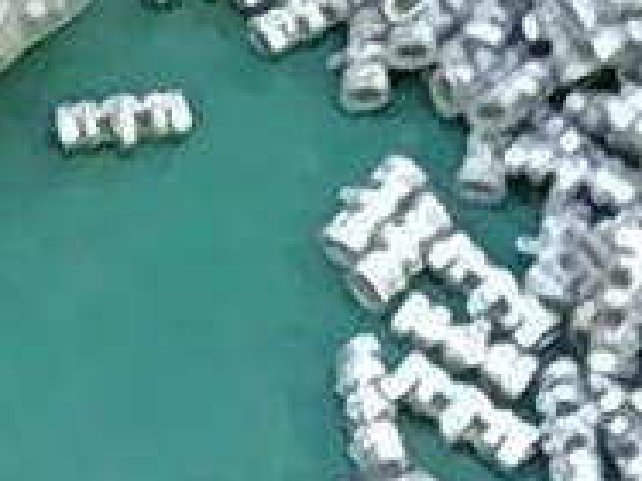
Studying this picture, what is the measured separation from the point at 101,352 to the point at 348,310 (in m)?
0.052

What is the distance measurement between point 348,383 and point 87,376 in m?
0.052

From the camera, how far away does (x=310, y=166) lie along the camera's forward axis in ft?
1.431

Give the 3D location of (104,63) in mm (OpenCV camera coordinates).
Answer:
(-50, -41, 444)

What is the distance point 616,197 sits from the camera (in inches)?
16.38

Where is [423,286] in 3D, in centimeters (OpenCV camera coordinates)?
(2.1, 0.9, 40.7)

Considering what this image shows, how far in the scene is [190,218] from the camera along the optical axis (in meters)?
0.420

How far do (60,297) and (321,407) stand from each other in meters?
0.059

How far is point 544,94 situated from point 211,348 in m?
0.103

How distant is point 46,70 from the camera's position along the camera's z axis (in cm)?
43.9

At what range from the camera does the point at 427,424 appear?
388 mm

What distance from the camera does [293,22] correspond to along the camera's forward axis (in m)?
0.459

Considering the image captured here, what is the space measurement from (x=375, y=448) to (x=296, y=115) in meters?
0.099

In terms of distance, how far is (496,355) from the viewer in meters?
0.398

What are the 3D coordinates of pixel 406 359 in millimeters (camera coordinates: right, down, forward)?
(17, 24, 394)

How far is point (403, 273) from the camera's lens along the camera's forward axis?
0.408 m

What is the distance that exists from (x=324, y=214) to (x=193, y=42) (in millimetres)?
61

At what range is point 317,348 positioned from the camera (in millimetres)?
398
